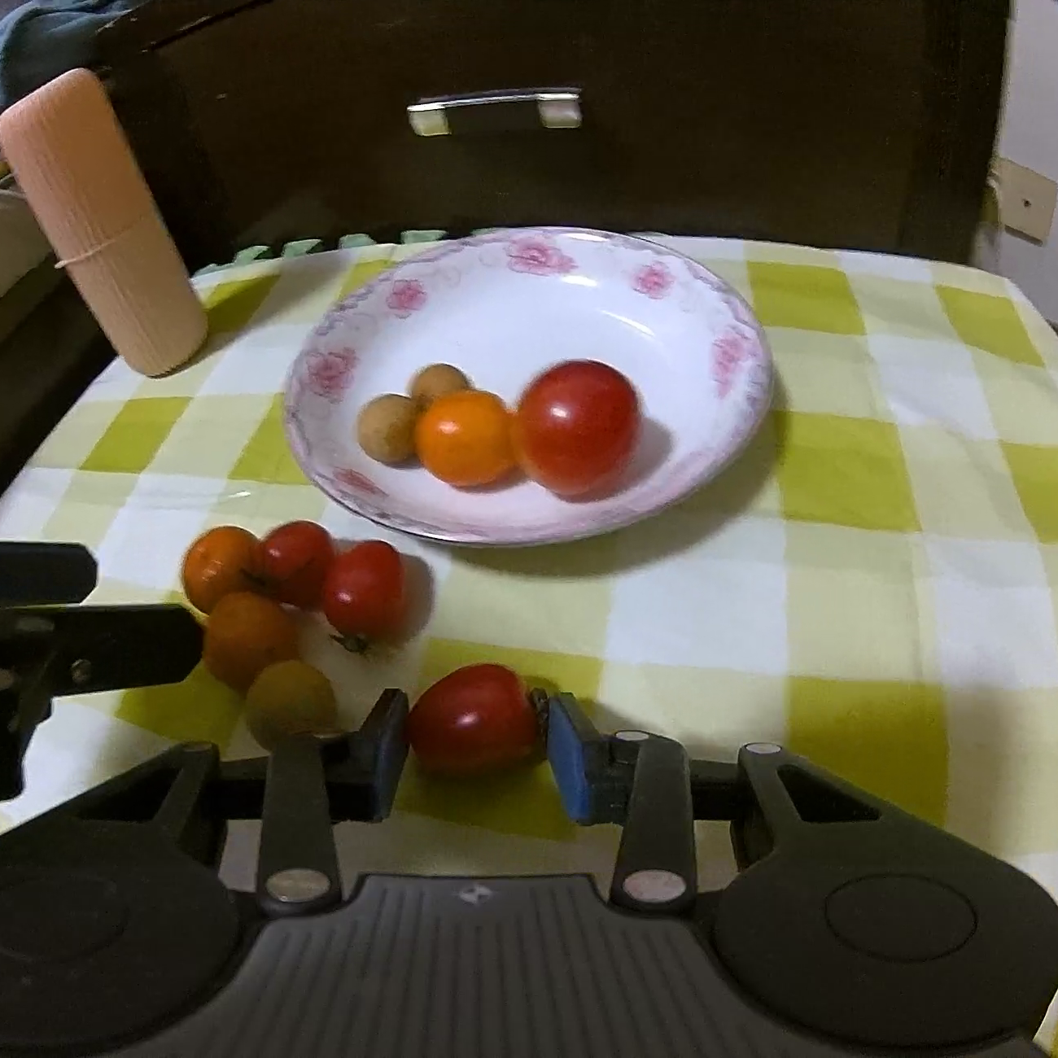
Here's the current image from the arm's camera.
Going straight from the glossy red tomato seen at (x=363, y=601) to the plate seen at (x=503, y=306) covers 16.2 centimeters.
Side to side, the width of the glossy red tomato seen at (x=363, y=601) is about 2.6 centimeters.
